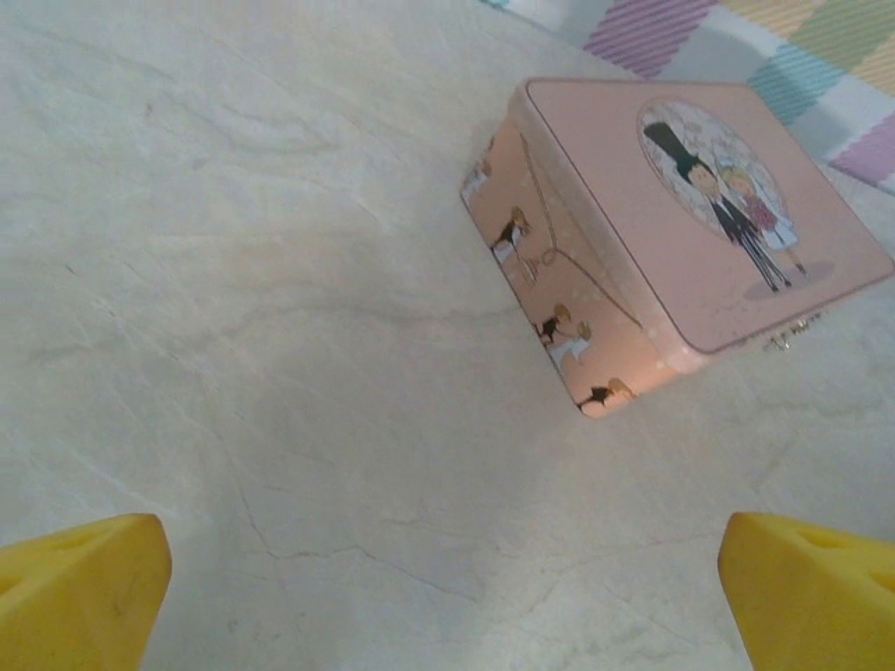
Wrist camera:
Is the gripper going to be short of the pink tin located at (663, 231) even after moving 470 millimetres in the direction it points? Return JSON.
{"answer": false}

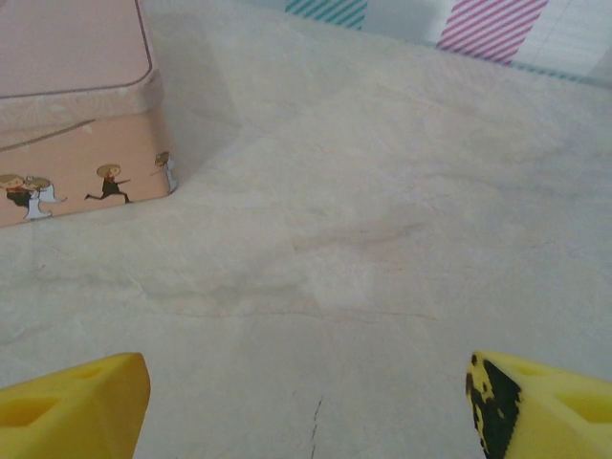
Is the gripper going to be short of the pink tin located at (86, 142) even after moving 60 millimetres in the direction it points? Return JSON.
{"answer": true}

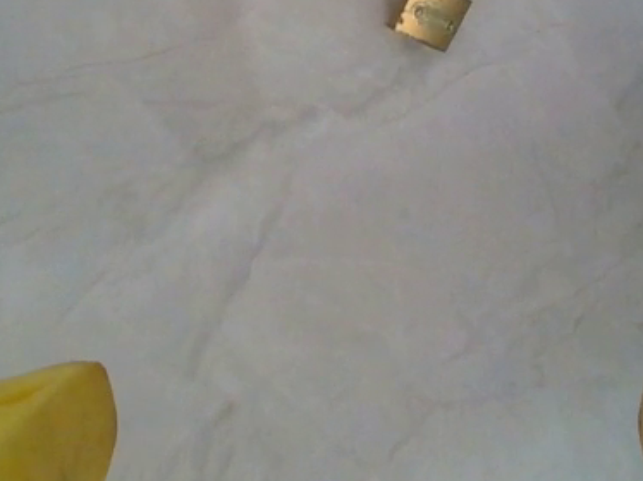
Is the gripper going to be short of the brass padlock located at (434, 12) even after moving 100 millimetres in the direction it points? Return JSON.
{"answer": true}

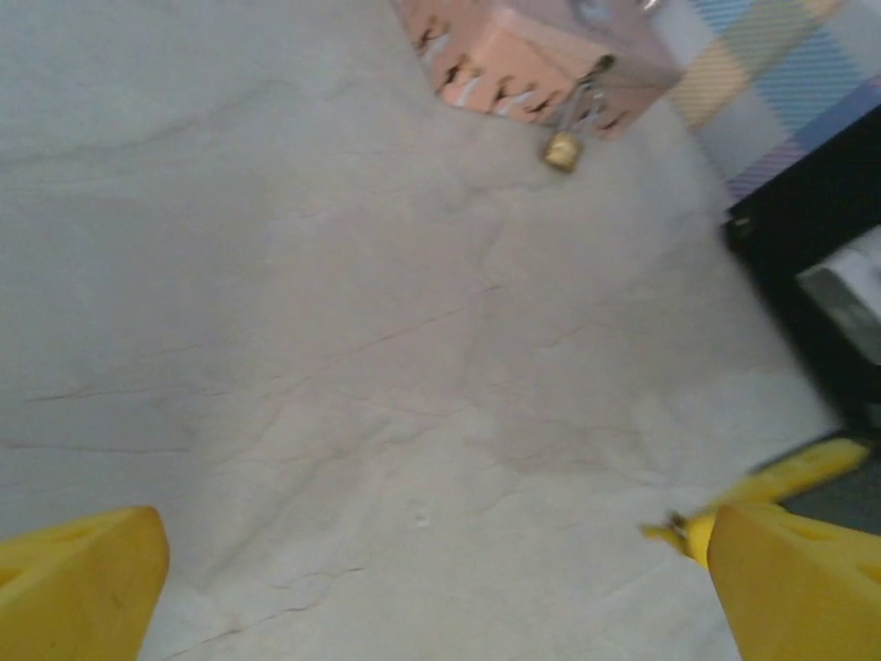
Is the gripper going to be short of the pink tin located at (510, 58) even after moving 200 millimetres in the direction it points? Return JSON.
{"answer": true}

